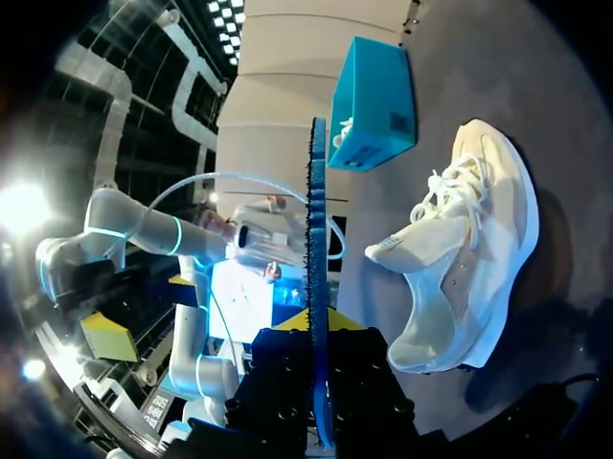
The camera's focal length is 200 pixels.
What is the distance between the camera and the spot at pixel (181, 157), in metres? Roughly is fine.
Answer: 4.48 metres, roughly.
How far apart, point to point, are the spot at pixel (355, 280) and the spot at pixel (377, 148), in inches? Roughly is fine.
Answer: Estimated: 19 inches.
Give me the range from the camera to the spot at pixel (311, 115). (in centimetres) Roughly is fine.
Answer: It's roughly 166 centimetres from the lens.
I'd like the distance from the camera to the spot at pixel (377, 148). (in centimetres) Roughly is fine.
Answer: Approximately 43 centimetres.
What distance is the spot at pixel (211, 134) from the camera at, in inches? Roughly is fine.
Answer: The depth is 209 inches.
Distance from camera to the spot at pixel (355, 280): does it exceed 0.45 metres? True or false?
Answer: true
